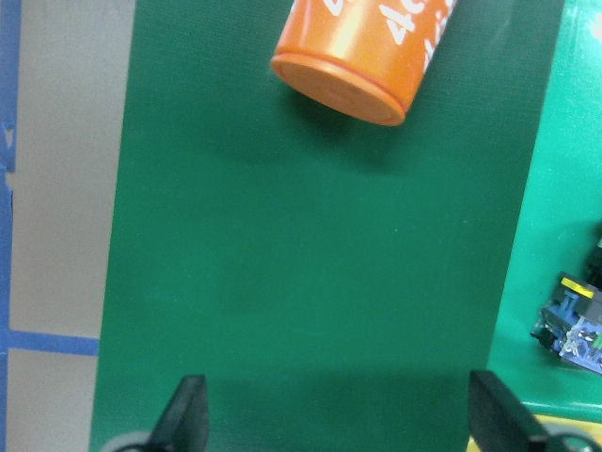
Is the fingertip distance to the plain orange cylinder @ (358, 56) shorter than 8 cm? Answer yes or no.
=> No.
